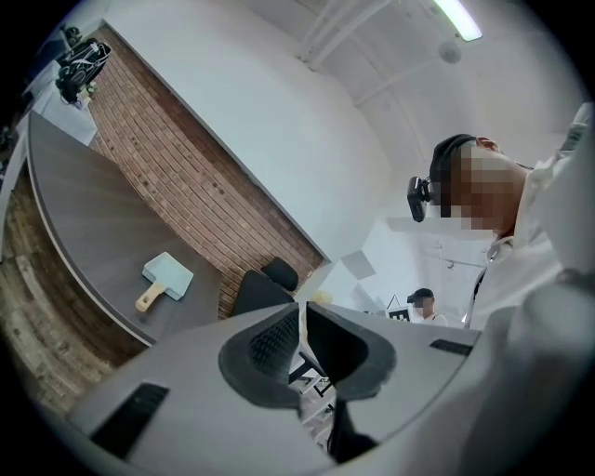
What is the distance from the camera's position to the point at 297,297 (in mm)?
1202

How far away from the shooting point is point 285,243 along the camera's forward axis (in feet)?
3.86

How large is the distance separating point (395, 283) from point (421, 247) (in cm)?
122.3

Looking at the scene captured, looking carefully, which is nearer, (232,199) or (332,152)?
(232,199)

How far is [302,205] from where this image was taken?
106.2 cm

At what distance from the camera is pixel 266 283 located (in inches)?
39.90

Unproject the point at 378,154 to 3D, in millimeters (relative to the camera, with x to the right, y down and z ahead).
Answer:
(996, -1008, 1469)

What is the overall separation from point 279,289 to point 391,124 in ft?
7.17

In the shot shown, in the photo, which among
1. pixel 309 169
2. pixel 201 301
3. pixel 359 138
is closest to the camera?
pixel 201 301

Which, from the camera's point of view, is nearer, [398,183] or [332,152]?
[332,152]

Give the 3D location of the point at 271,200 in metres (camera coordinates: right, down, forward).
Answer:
(-0.218, -0.279, 1.079)

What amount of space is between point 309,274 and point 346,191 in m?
0.86

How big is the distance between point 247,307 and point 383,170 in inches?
79.95

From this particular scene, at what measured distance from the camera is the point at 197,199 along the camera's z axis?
2.734ft

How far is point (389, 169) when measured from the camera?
1.59 m

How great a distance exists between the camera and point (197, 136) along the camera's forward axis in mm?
758

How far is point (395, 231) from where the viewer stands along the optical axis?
55.41 inches
